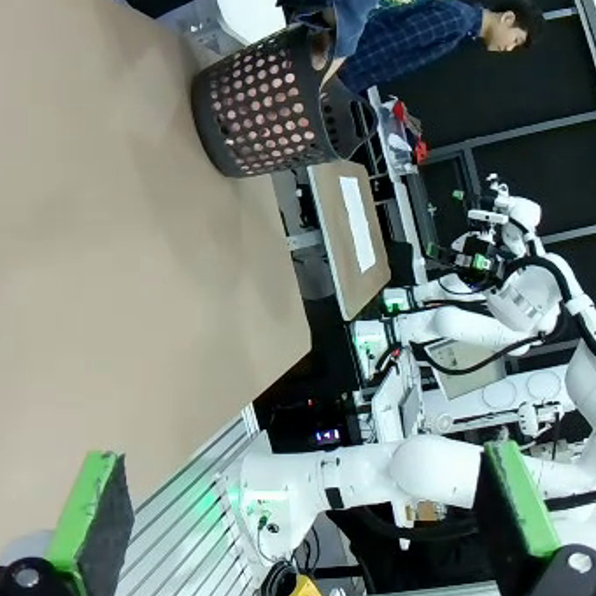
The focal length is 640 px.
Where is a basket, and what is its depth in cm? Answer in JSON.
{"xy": [263, 113], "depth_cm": 91.3}
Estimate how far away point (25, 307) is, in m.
0.511
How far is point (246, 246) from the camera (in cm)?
104.8
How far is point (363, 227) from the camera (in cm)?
270.0
